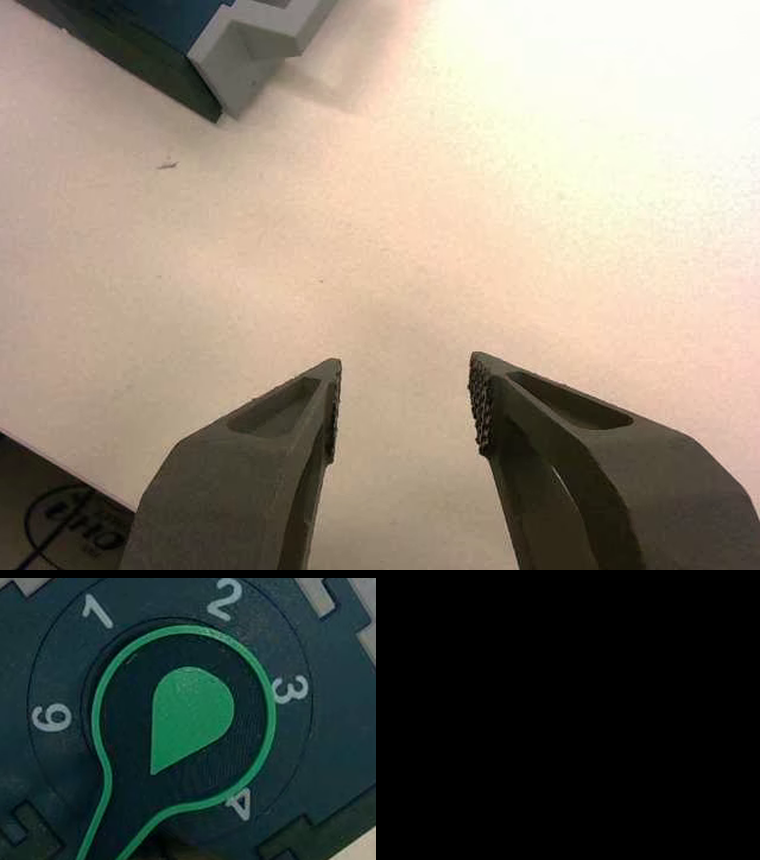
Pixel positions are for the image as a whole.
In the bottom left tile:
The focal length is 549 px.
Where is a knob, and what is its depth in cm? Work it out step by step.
Pixel: (183, 721)
Edge pixels: (105, 669), (194, 810)
Size in the image = √((194 - 105)² + (810 - 669)²) = 167 px
Physical size ≈ 3.8 cm
Depth = focal length · physical size / size in the image = 549 · 3.8 / 167 = 12.5 cm
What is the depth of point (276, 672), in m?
0.141
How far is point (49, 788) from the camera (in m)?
0.143
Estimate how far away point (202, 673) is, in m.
0.118
